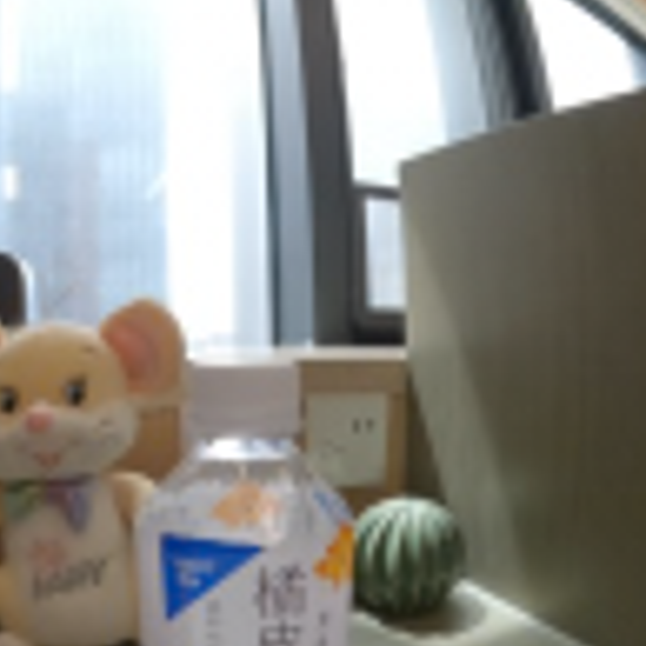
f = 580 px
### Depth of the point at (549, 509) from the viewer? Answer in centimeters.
41.3

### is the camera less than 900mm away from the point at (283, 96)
no

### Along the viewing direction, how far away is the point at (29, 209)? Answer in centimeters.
97.9

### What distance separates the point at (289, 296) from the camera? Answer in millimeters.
1185

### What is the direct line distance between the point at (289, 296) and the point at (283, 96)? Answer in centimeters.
43.6

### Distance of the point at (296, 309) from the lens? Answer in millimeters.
1164

